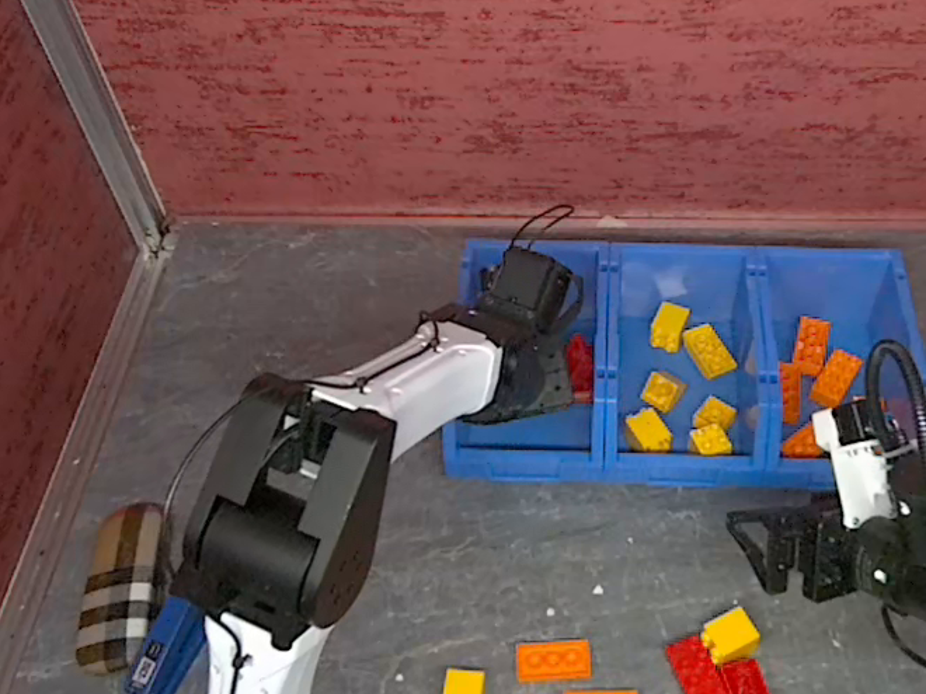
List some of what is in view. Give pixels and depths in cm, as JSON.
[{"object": "yellow lego", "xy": [653, 436], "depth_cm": 100.6}, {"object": "orange lego", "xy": [814, 332], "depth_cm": 112.0}, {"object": "yellow lego", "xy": [731, 635], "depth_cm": 89.2}, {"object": "plaid cloth pouch", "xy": [128, 551], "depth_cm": 93.0}]
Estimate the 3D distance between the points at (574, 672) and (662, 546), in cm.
14.9
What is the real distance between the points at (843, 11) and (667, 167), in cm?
27.4
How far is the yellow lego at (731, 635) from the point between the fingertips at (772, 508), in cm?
12.9
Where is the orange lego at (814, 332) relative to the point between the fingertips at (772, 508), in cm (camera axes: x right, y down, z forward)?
9.4, -14.4, 26.7
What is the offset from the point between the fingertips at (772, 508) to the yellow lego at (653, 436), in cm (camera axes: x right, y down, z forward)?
-9.1, -4.3, 15.4
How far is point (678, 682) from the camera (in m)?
0.89
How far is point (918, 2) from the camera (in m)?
1.02
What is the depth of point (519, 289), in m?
0.85
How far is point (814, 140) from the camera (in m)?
1.17
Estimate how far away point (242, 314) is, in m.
1.16
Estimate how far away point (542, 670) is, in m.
0.89
